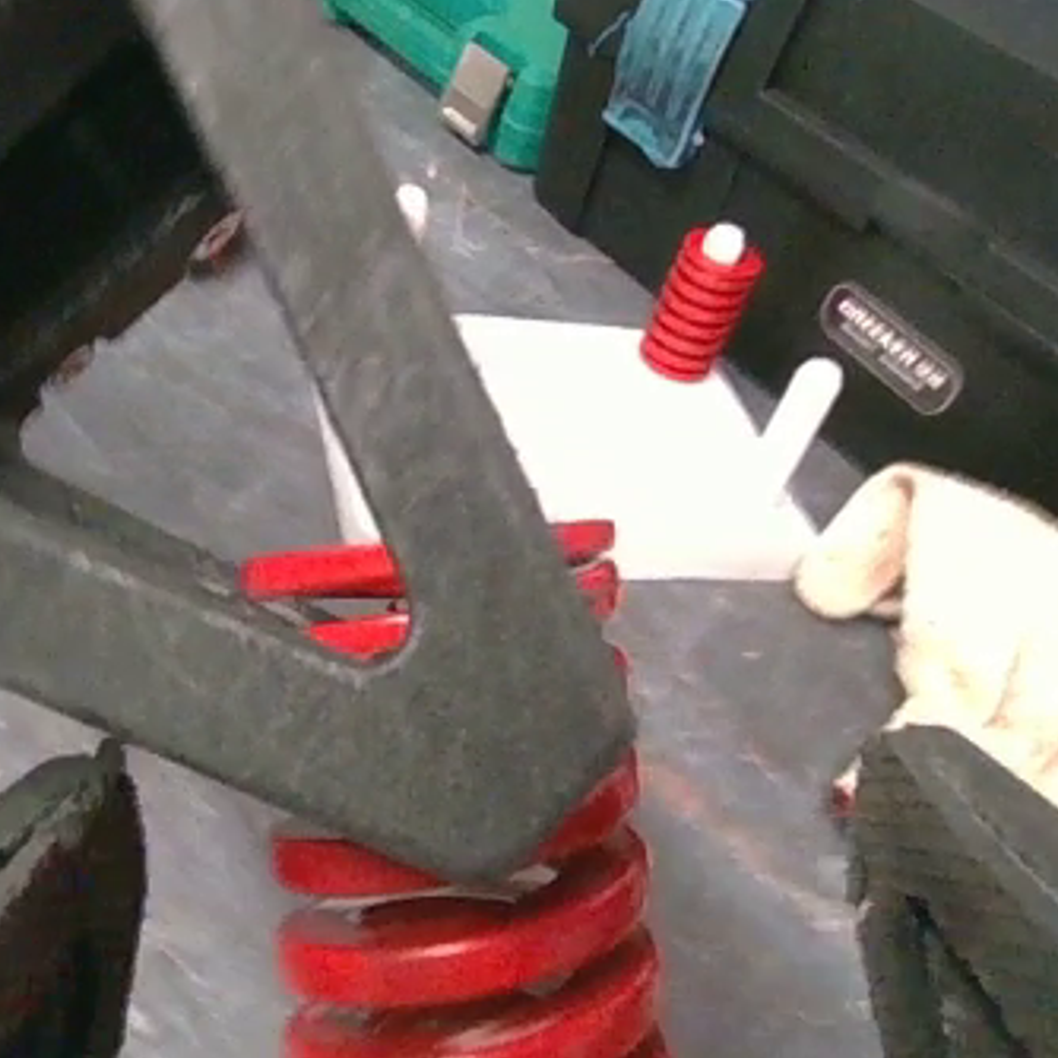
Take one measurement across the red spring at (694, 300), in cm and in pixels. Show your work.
Physical size ≈ 2.8 cm
Edges: (665, 286), (736, 321)
Apparent size = √((736 − 665)² + (321 − 286)²) = 79 px
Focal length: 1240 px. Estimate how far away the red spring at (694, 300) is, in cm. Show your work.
Depth = focal length × physical size ÷ apparent size = 1240 × 2.8 ÷ 79 = 43.9 cm
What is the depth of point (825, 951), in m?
0.302
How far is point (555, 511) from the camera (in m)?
0.385
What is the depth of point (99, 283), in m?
0.104
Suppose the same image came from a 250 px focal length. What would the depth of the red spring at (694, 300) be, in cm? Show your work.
Depth = focal length × physical size ÷ apparent size = 250 × 2.8 ÷ 79 = 8.9 cm
